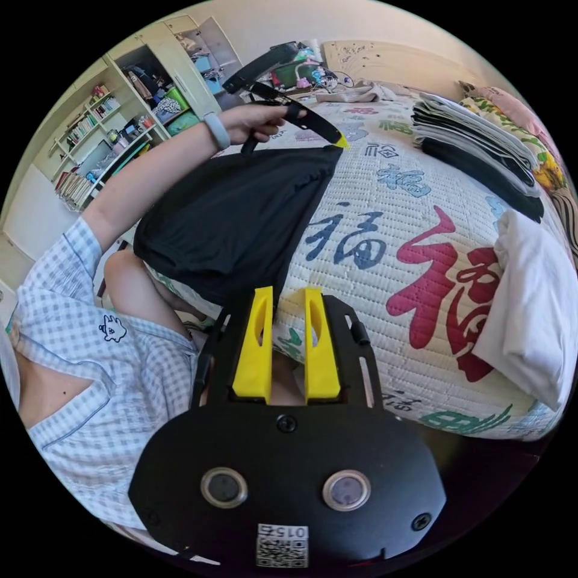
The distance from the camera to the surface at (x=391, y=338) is 5 in.
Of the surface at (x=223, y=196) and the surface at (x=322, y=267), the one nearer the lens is the surface at (x=322, y=267).
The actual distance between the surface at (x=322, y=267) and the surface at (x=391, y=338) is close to 4 in.
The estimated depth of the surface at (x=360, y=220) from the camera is 7 in.
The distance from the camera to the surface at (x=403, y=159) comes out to 8 in.
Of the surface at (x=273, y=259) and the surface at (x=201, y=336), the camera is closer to the surface at (x=273, y=259).
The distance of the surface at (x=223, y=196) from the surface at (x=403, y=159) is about 14 in.
